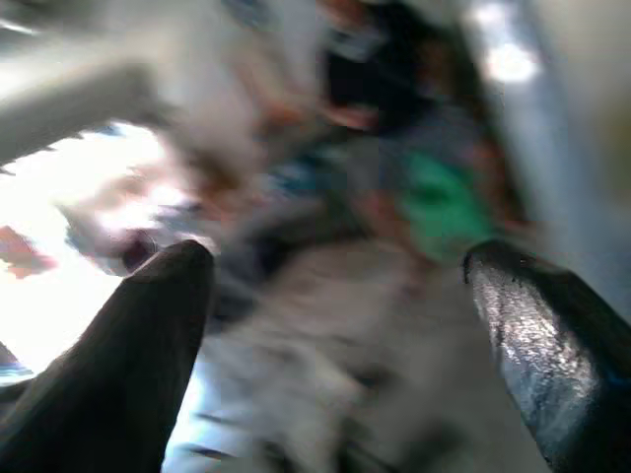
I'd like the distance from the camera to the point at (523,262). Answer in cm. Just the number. 8.1
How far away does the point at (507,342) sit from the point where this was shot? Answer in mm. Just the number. 79
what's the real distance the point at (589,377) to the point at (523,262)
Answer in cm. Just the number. 2.6
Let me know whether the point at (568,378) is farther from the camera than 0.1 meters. Nope.
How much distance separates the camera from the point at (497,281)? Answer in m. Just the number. 0.084
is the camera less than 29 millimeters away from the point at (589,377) Nope.
